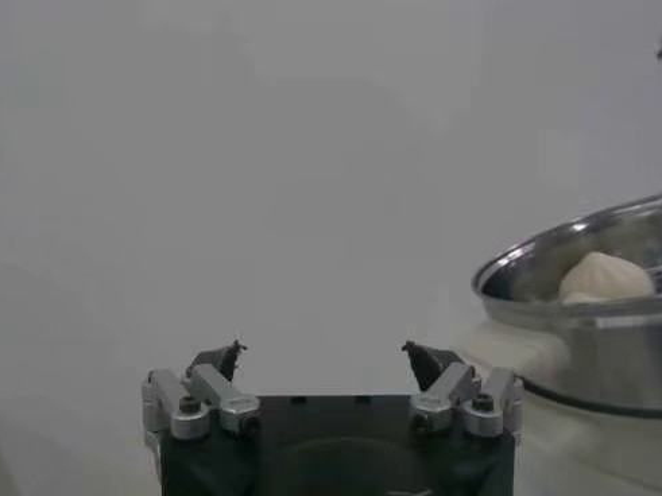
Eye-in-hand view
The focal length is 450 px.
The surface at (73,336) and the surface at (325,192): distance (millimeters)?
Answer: Around 392 millimeters, point to point.
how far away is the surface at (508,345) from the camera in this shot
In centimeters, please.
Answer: 30.5 centimeters.
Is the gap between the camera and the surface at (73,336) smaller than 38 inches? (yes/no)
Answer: Yes.
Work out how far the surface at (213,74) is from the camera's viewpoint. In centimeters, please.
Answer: I'd say 54.8 centimeters.
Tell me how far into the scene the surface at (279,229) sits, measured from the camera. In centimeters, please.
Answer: Approximately 58.1 centimeters.
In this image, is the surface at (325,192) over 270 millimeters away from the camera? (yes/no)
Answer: Yes.
